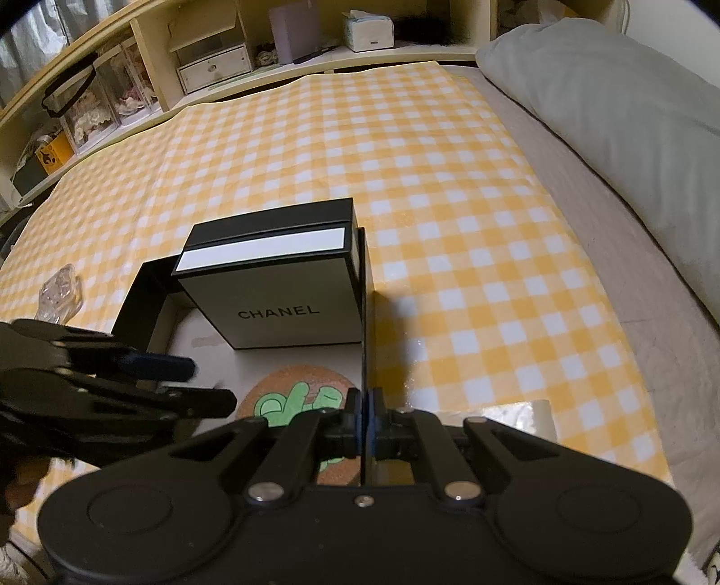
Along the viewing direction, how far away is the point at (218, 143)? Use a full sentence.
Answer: The camera's distance to the point at (218, 143) comes out to 17.8 in.
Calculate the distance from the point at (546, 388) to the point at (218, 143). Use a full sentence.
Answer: The Euclidean distance from the point at (546, 388) to the point at (218, 143) measures 21.4 in.
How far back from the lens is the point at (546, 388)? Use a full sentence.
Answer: The z-distance from the camera to the point at (546, 388) is 8.2 in.
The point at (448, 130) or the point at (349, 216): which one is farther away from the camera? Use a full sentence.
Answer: Given the point at (448, 130) and the point at (349, 216), the farther one from the lens is the point at (448, 130).
